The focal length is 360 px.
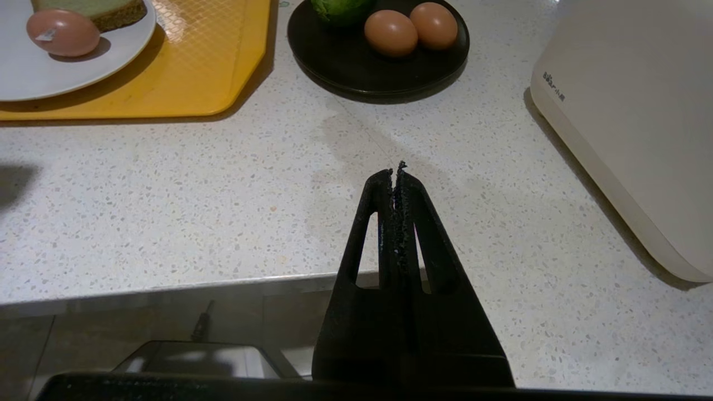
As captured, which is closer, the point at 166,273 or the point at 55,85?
the point at 166,273

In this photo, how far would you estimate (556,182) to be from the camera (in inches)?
13.06

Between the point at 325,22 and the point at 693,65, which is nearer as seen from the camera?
the point at 693,65

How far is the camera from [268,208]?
30.2cm

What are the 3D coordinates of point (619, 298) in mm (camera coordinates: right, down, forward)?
(205, 74, 280)

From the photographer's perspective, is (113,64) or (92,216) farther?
(113,64)

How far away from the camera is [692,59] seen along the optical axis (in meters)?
0.220

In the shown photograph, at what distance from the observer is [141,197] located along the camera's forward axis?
0.987ft

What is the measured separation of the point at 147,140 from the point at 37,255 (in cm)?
12.4

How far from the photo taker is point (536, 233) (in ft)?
0.999

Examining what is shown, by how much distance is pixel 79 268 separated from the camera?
269mm

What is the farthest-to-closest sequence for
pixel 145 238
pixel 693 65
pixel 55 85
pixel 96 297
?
1. pixel 55 85
2. pixel 145 238
3. pixel 96 297
4. pixel 693 65

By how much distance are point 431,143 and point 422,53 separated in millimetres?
119

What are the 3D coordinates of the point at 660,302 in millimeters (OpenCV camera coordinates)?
(237, 78, 280)

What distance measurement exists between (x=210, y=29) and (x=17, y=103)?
0.655 feet

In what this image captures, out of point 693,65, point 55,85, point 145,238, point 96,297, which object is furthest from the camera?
point 55,85

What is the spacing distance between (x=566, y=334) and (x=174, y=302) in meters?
0.297

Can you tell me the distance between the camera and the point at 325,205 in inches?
12.05

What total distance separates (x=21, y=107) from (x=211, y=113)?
178 millimetres

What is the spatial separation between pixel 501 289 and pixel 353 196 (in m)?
0.140

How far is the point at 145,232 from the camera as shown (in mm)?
285

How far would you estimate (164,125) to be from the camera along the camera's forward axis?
34.1 cm

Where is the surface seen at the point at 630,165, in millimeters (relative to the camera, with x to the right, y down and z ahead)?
(210, -29, 275)
